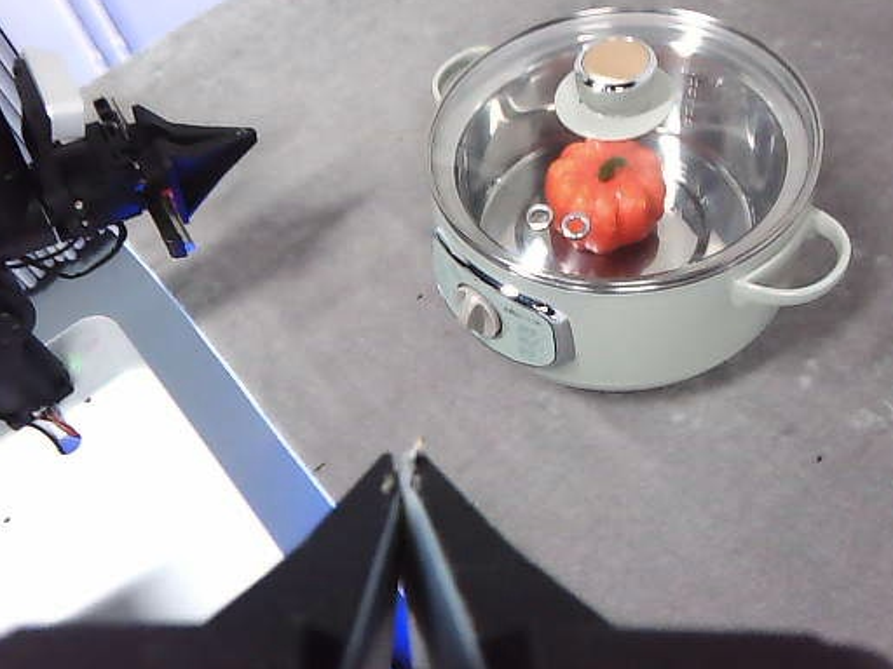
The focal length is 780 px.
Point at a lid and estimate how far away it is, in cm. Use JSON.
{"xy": [654, 114], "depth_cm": 46.1}
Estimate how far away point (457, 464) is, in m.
0.54
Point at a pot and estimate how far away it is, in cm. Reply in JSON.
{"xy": [646, 314], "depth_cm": 44.9}
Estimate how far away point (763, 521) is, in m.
0.48
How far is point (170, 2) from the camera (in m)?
1.50
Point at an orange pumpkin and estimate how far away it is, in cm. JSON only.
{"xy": [604, 185], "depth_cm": 52.0}
